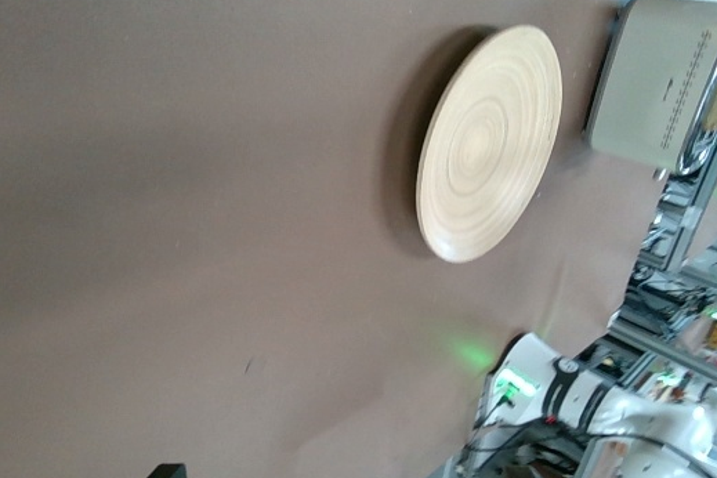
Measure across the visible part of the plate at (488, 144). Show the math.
Real size ≈ 29.6 cm
Edge pixels: (444, 260), (532, 26)
Size in pixels = sqrt((532 - 444)^2 + (260 - 26)^2) = 250 px
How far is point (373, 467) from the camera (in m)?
0.899
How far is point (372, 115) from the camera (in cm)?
55.8
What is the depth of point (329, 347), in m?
0.672
